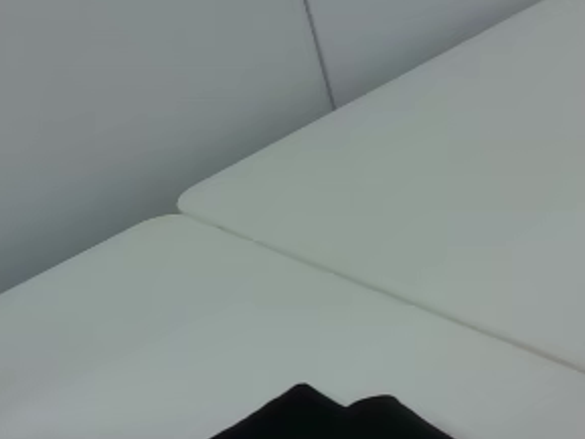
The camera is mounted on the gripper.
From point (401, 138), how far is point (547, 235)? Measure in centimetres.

20.7cm.

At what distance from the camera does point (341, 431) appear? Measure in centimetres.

57.1cm.

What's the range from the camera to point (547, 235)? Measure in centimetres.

69.7cm.

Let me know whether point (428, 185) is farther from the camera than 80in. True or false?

False.

